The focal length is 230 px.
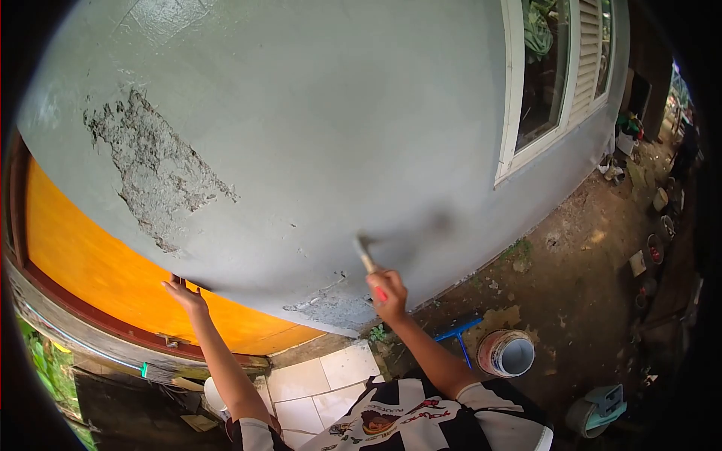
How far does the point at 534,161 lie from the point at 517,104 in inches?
17.37

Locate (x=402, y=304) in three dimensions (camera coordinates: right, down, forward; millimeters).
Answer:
(103, 202, 521)

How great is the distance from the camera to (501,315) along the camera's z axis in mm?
1327

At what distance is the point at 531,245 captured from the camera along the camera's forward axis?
58.95 inches

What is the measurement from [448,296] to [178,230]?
1629mm

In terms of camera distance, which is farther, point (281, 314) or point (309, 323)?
point (309, 323)

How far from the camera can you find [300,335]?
1523 millimetres

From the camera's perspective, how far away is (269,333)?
126.5cm

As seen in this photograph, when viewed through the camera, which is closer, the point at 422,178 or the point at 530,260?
the point at 422,178

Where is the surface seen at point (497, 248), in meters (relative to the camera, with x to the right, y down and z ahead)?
(0.986, 0.208, 1.429)

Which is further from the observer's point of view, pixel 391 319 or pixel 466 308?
pixel 466 308

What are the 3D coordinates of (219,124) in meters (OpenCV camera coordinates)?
(-0.201, -0.135, 0.267)

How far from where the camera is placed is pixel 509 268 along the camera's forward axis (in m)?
1.494

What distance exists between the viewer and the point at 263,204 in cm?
40.5

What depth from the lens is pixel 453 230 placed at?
85.0 cm

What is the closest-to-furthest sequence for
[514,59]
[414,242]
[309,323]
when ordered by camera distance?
1. [514,59]
2. [414,242]
3. [309,323]

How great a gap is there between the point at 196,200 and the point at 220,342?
33.3 cm

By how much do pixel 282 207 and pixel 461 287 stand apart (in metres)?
1.507

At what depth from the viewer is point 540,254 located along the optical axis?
141.1cm

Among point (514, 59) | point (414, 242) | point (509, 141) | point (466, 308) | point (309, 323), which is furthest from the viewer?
point (466, 308)

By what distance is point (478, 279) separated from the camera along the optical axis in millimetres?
1532

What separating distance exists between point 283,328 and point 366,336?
632 millimetres

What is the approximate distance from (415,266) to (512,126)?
67.4 cm
